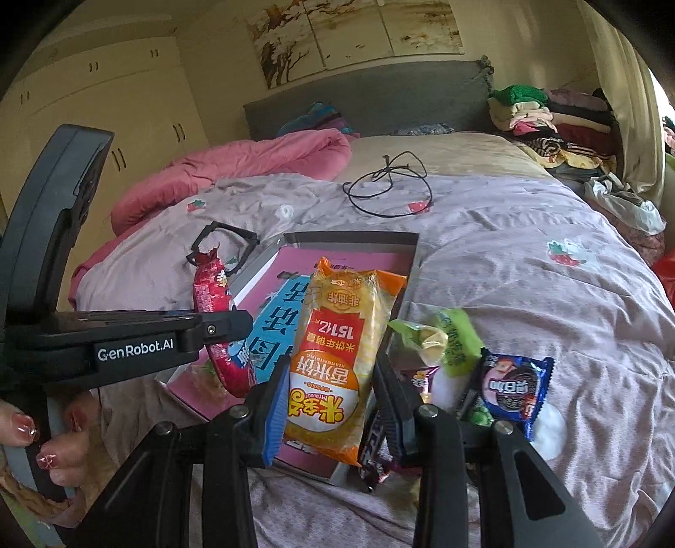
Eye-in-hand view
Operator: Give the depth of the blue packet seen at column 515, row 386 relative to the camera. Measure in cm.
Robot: 15.3 cm
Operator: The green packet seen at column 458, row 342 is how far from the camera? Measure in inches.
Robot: 8.3 in
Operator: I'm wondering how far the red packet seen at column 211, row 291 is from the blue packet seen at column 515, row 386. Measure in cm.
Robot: 22.6 cm
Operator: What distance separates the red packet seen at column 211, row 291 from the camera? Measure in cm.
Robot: 14.8 cm
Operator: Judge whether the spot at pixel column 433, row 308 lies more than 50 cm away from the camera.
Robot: no
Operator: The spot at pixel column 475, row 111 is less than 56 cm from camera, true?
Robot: no
